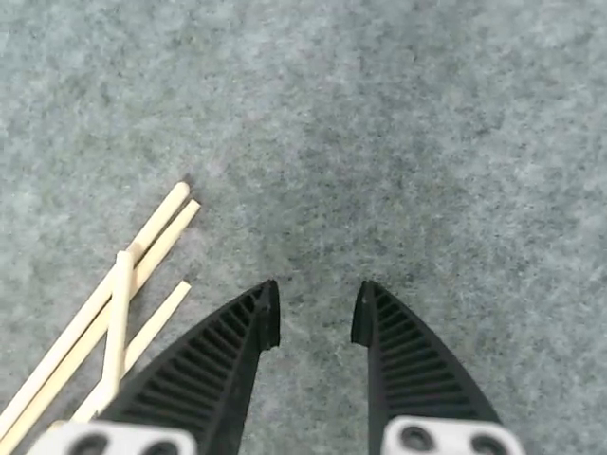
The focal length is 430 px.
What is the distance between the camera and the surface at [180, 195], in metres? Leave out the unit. 0.157
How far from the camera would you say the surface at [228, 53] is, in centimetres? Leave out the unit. 16.3
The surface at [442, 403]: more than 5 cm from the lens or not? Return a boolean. True
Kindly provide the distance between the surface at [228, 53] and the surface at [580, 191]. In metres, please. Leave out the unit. 0.132
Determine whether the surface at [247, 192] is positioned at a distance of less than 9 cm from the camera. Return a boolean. False
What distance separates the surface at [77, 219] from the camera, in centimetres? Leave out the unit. 16.6
